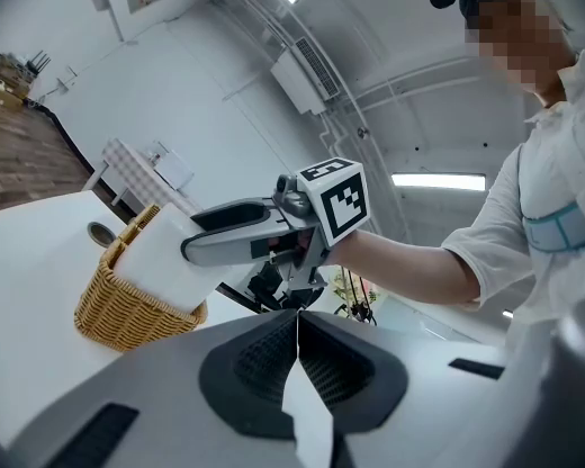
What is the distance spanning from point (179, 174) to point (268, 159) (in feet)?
4.61

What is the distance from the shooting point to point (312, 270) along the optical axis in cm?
20.3

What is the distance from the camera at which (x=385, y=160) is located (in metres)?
2.78

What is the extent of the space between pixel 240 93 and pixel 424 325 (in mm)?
6391

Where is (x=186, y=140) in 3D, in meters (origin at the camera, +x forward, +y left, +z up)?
(1.821, 1.371, 1.198)

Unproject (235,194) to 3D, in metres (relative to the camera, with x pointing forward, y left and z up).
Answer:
(2.313, 0.806, 0.564)

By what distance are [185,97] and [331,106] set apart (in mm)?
2017

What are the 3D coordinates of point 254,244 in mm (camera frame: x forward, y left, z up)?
(145, 33, -9)

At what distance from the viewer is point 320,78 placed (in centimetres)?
162.4

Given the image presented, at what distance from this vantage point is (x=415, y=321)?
3758 mm

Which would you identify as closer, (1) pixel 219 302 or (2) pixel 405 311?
(1) pixel 219 302

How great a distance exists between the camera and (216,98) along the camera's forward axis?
1.84 m

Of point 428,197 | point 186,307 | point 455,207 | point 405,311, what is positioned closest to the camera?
point 186,307

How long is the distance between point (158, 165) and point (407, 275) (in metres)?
1.80

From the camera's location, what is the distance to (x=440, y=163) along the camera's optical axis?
6.509 ft

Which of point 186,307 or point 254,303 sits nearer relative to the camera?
point 186,307

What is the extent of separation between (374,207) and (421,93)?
7.335 ft

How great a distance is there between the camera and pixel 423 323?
3.59m

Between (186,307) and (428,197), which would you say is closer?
(186,307)

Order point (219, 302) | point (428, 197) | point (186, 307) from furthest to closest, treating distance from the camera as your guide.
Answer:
point (428, 197)
point (219, 302)
point (186, 307)

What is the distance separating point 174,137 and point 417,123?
10.763 feet

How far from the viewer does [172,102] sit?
159.4 centimetres

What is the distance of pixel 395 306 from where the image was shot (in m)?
4.40
